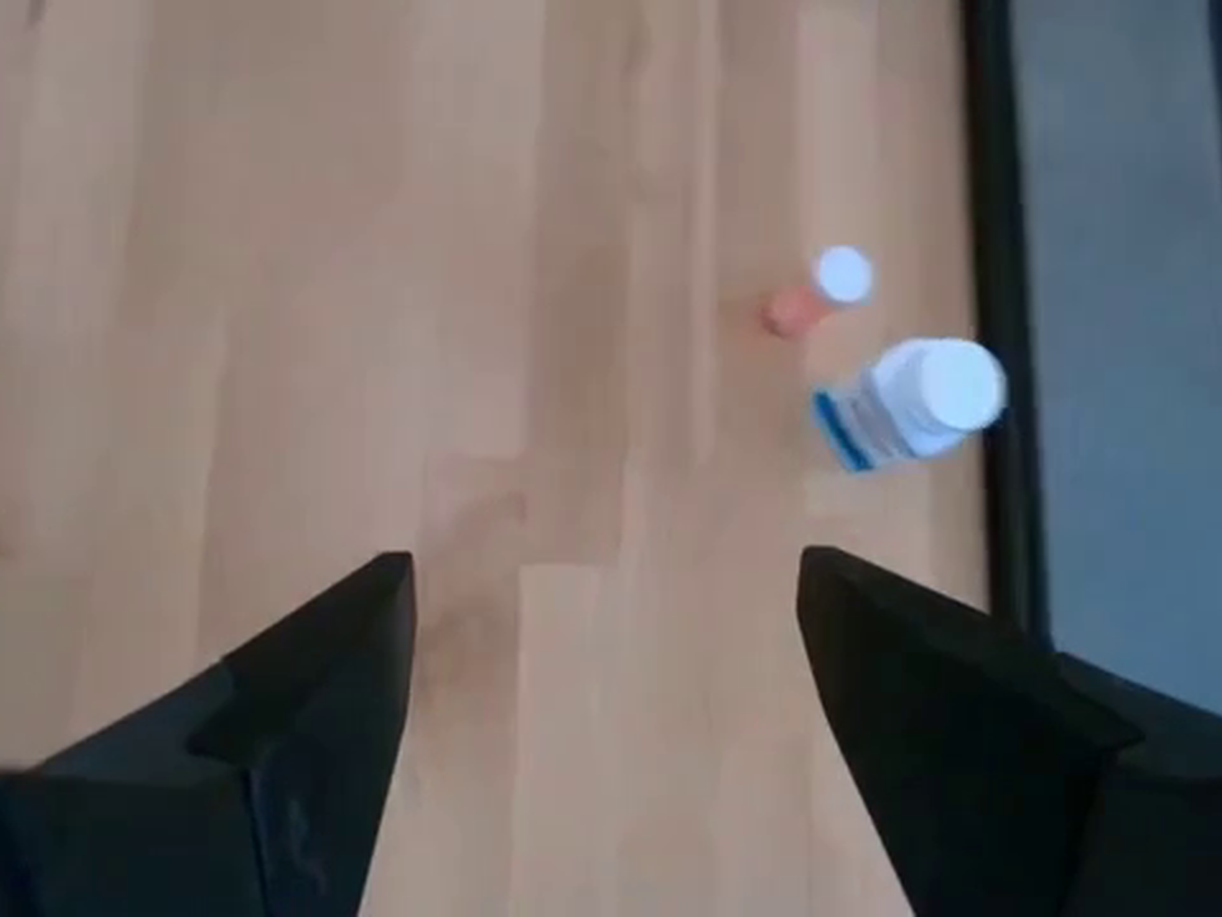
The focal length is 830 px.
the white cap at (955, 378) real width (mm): 39
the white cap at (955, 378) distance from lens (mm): 339
